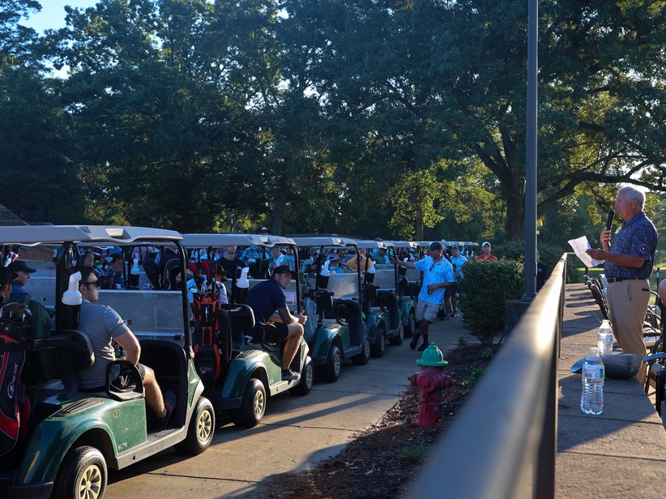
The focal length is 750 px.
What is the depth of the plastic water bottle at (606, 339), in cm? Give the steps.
Edge pixels: (605, 319), (605, 355)
True span ≈ 28.3 cm
Span in pixels = 355 - 319 = 36 px
Distance = focal length * true span / span in pixels = 750 * 28.3 / 36 = 589.6 cm
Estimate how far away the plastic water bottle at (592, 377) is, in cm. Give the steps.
Edge pixels: (594, 347), (592, 414)
True span ≈ 38.8 cm
Span in pixels = sqrt((594 - 592)^2 + (414 - 347)^2) = 67 px
Distance = focal length * true span / span in pixels = 750 * 38.8 / 67 = 434.3 cm
